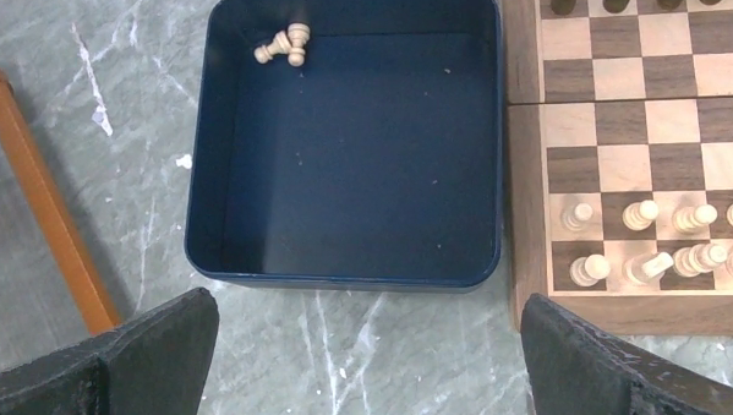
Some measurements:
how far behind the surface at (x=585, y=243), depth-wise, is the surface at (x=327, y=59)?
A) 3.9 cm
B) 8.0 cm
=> B
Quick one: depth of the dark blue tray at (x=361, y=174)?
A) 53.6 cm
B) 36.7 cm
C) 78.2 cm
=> B
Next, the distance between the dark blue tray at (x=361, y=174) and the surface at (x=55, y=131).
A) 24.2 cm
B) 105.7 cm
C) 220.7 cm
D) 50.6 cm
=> A
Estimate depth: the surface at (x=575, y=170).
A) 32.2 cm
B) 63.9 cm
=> A
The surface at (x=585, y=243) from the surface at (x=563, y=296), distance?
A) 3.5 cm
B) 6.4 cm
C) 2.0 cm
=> A
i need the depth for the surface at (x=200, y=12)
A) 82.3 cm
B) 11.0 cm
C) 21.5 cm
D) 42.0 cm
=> D
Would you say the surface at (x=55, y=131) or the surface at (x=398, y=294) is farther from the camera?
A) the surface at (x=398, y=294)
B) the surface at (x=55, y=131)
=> B
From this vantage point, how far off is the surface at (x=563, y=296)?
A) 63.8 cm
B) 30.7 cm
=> B
